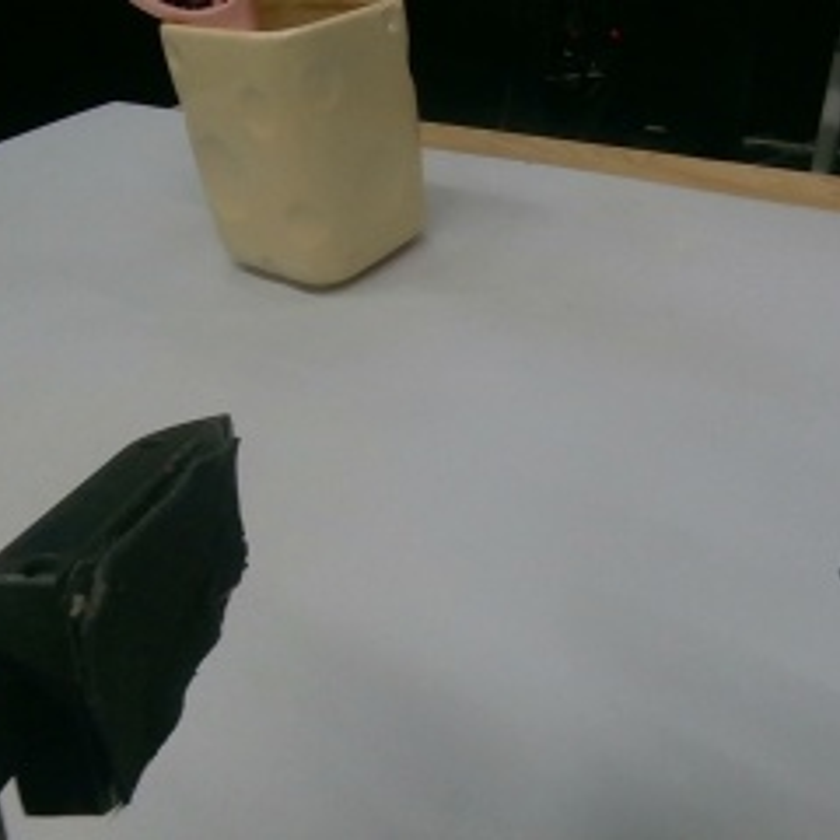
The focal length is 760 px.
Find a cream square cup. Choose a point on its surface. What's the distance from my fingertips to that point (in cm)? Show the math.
Where the fingertips would meet: at (528, 462), depth ≈ 11.2 cm
Cream square cup: at (295, 89), depth ≈ 29.5 cm
Ahead = object depth − fingertip depth = 29.5 − 11.2 = 18.3 cm
Right of the fingertips ≈ -7.6 cm
Down from the fingertips ≈ -13.4 cm
Distance = √(ahead² + right² + down²) = √(18.3² + (-7.6)² + (-13.4)²) = 23.9 cm
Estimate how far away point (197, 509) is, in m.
0.080
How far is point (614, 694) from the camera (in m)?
0.184
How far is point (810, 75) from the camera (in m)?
1.553
